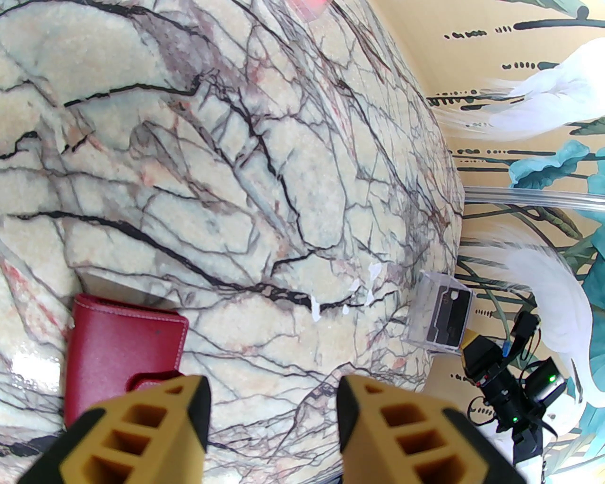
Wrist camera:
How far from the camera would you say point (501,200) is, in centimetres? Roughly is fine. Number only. 76
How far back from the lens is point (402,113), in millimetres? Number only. 430
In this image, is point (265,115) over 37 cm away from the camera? No
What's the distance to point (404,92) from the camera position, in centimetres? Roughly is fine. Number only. 44
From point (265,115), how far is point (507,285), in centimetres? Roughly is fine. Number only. 83
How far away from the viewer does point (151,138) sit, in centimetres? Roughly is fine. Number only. 17
